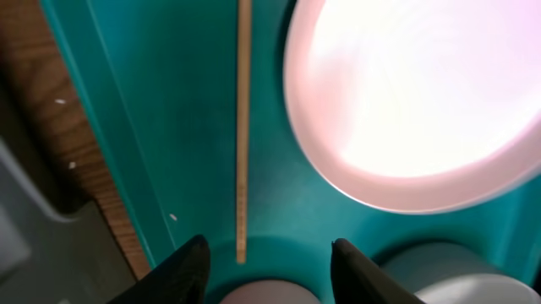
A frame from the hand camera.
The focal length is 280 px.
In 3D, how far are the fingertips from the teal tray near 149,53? 127 millimeters
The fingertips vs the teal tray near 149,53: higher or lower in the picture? lower
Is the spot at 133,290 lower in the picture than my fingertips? yes
